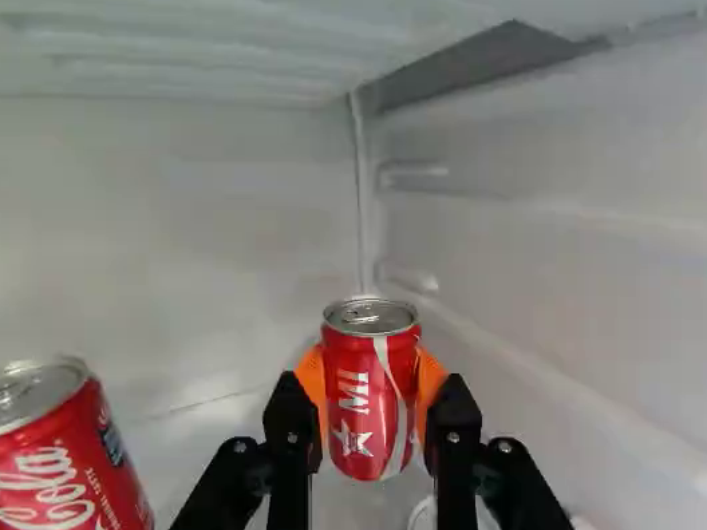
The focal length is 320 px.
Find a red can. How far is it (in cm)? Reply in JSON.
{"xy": [370, 394], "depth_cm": 13.1}
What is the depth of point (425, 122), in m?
0.23
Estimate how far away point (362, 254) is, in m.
0.32
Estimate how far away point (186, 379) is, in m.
0.28
